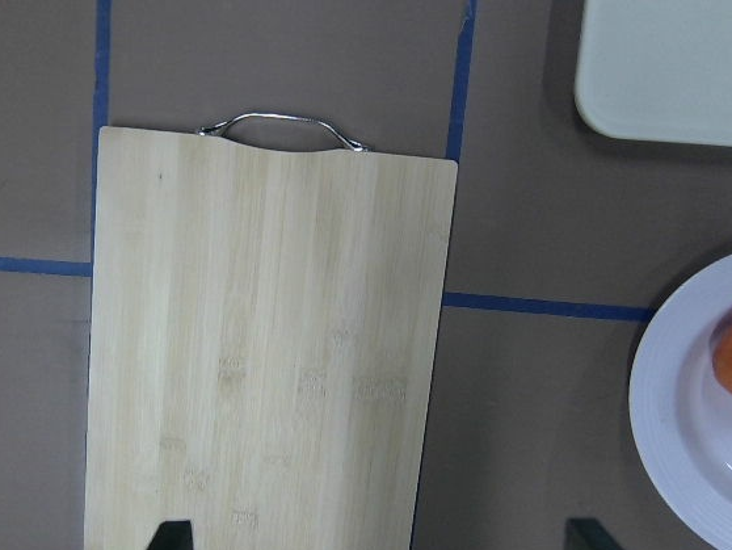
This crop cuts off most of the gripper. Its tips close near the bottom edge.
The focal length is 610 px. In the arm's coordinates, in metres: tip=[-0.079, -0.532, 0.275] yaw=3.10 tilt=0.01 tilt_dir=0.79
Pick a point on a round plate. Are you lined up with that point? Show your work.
Round plate: at (685, 416)
Going straight down, the gripper lands at: (349, 351)
Offset right in the image ≈ 0.234 m
Offset up in the image ≈ -0.048 m
Image right, in the arm's axes = (cos(yaw), sin(yaw)) = (cos(3.10), sin(3.10)) = (-0.999, 0.042)
Image up, in the arm's axes = (-sin(yaw), cos(yaw)) = (-0.042, -0.999)
Move = offset right × image right + offset up × image up = 0.234 × (-0.999, 0.042) + (-0.048) × (-0.042, -0.999) = (-0.232, 0.058) m
Goal = tip + move = (-0.079, -0.532) + (-0.232, 0.058) = (-0.311, -0.474) m
Distance to move = √((-0.232)² + 0.058²) = 0.239 m
Lined up (within 0.02 m)? 0.239 ≥ 0.02, so no
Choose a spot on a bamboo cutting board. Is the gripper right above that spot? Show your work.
Bamboo cutting board: at (268, 281)
Going straight down, the gripper lands at: (349, 351)
Offset right in the image ≈ -0.056 m
Offset up in the image ≈ 0.052 m
Image right, in the arm's axes = (cos(yaw), sin(yaw)) = (cos(3.10), sin(3.10)) = (-0.999, 0.042)
Image up, in the arm's axes = (-sin(yaw), cos(yaw)) = (-0.042, -0.999)
Move = offset right × image right + offset up × image up = -0.056 × (-0.999, 0.042) + 0.052 × (-0.042, -0.999) = (0.054, -0.054) m
Goal = tip + move = (-0.079, -0.532) + (0.054, -0.054) = (-0.025, -0.586) m
Distance to move = √(0.054² + (-0.054)²) = 0.076 m
Lined up (within 0.02 m)? 0.076 ≥ 0.02, so no
